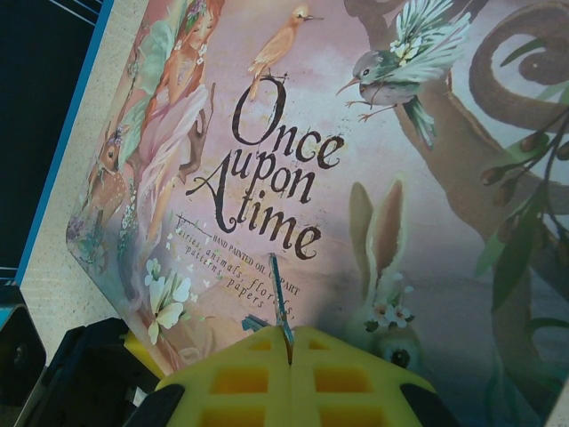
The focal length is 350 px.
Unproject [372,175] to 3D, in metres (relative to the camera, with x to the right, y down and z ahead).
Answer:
(0.024, -0.012, 0.098)

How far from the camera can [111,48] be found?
47.7 centimetres

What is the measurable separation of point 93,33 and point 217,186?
1.940ft

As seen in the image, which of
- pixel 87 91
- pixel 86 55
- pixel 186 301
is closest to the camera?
pixel 186 301

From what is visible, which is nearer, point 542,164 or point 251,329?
point 542,164

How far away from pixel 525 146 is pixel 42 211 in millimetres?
673

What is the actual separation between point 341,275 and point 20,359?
14.4 centimetres

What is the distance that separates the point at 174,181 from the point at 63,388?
0.114m

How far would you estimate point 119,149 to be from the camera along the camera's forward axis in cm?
19.4

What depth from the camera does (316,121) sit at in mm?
112

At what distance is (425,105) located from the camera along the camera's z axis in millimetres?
92

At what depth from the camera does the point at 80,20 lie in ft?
1.811

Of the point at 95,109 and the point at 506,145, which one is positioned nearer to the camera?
the point at 506,145

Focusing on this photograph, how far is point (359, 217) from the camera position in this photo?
3.87 inches

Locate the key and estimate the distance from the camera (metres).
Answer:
(279, 294), 0.109 metres

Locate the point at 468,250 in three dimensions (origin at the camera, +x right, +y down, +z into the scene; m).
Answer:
(0.042, 0.008, 0.079)

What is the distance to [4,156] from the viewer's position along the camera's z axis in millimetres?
538

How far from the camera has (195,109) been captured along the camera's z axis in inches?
5.98
